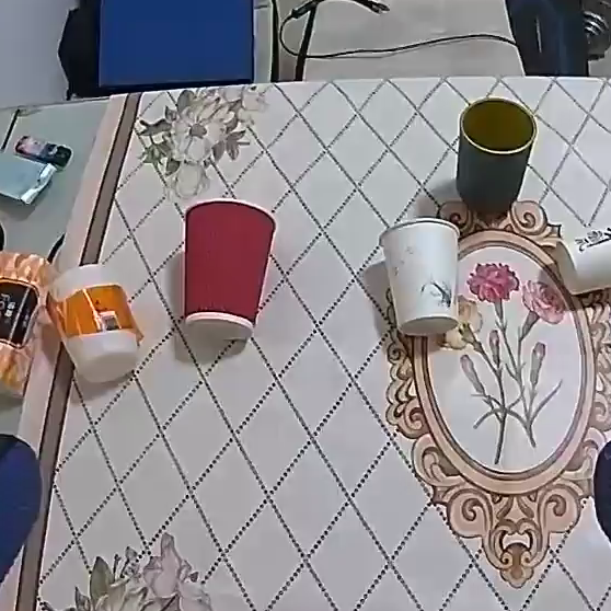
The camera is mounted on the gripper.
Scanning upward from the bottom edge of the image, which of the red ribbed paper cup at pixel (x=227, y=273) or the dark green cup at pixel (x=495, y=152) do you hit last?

the dark green cup

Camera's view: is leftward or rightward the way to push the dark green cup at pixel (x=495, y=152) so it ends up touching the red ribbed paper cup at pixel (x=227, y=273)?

leftward

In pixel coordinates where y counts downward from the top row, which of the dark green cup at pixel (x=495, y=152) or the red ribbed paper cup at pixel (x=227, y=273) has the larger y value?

the red ribbed paper cup

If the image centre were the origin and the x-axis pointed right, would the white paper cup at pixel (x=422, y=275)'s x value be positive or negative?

positive

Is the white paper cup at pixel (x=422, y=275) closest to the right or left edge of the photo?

right

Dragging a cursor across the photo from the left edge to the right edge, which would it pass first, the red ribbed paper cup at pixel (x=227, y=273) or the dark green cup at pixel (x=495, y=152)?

the red ribbed paper cup

